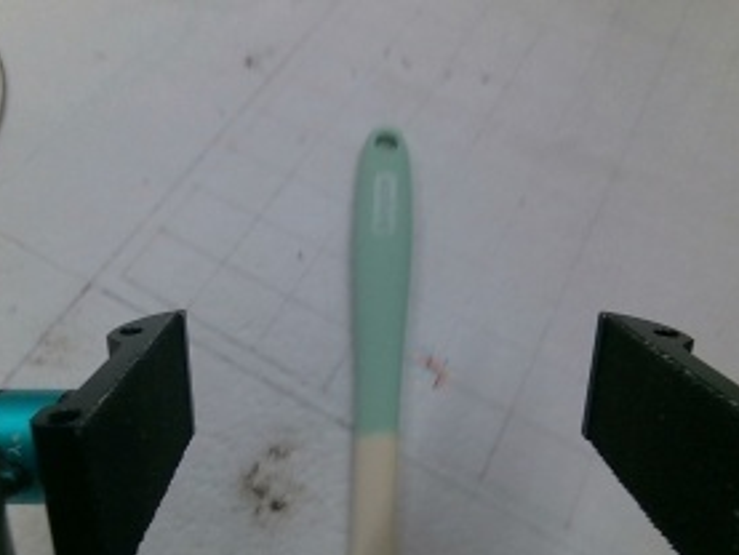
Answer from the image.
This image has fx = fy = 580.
* **camera depth of the mint-green handle:** 19.1 centimeters
* **the mint-green handle_width:** 1.6 centimeters
